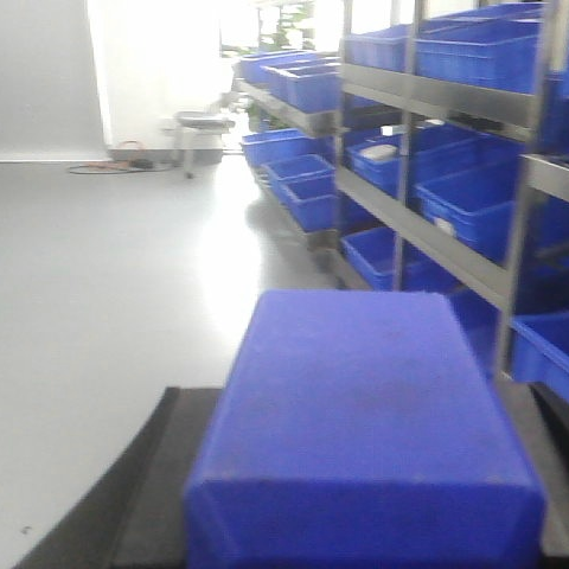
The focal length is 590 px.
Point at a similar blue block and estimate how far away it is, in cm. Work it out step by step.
Position in the image: (360, 445)
Endpoints: (208, 429), (512, 429)
Size in pixels = 512 − 208 = 304 px
Real size ≈ 4.1 cm
Depth = focal length × real size ÷ size in pixels = 590 × 4.1 ÷ 304 = 8.0 cm
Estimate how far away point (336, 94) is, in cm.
269.9
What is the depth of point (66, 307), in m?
2.61
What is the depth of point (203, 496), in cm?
7.0
